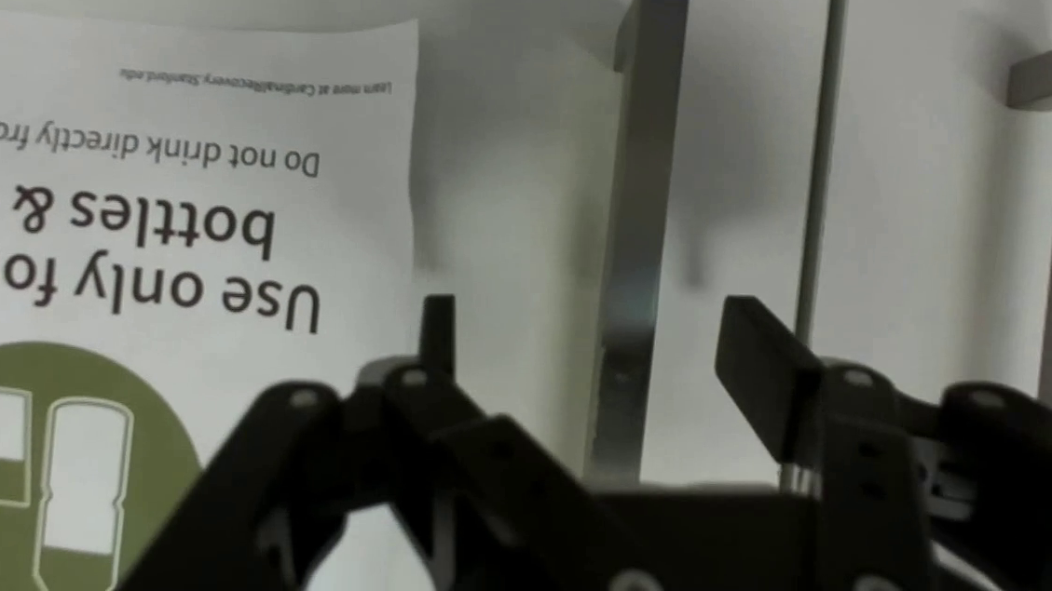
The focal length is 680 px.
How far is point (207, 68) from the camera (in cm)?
19.5
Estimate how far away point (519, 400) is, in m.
0.190
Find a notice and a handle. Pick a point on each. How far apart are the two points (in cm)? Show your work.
Notice: pixel (139, 201), depth ≈ 19.4 cm
Handle: pixel (640, 163), depth ≈ 16.9 cm
Gap in the image plane ≈ 13.6 cm
Depth gap = 19.4 − 16.9 = 2.5 cm
Straight-line distance = √(gap in the image plane² + depth gap²) = √(13.6² + 2.5²) = 13.8 cm
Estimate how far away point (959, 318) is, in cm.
18.7
